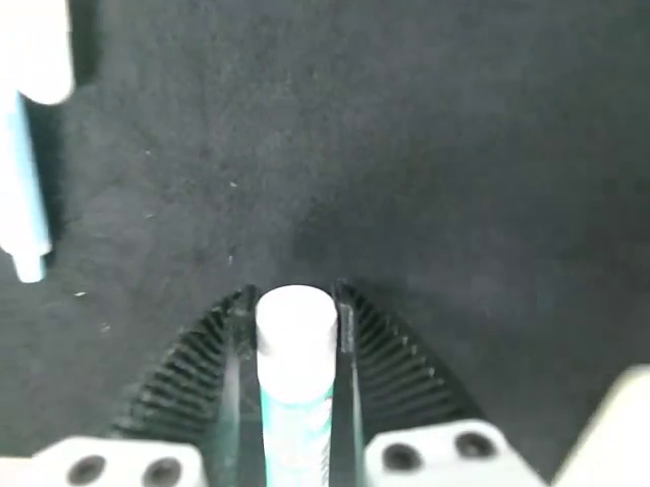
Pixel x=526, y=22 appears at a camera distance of 98 millimeters.
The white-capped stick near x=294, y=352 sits 114 millimeters from the camera.
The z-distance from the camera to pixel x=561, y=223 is 120 millimeters.
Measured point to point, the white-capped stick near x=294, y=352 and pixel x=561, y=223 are 76 millimeters apart.
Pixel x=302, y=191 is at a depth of 119 millimeters.
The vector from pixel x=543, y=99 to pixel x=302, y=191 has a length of 60 millimeters.
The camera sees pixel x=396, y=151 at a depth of 113 millimeters.
